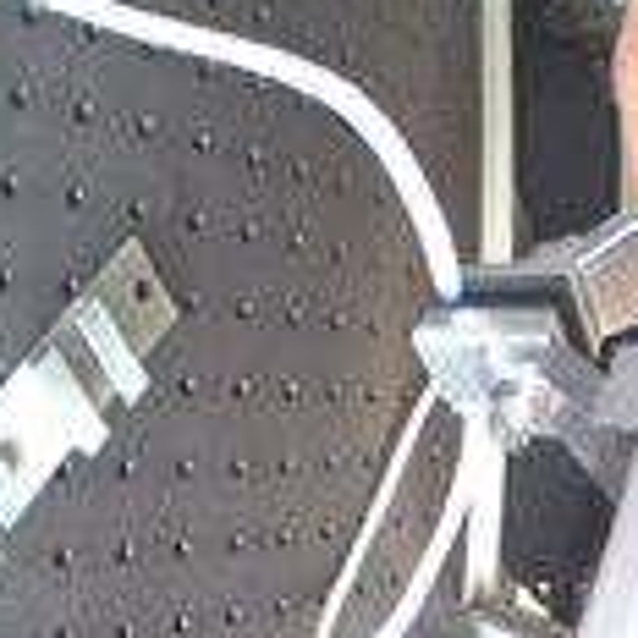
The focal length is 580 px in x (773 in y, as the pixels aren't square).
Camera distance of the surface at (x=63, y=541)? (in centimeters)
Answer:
It's 19.1cm away.
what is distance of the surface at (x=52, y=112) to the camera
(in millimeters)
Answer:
I'd say 189mm.
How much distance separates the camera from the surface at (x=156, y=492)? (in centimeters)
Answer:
Somewhere near 21.5cm.
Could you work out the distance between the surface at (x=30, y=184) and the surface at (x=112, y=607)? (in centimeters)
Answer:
approx 12.2cm
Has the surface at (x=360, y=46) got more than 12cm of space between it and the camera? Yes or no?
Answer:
yes
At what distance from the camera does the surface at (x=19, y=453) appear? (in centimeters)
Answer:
It's about 18.0cm away.
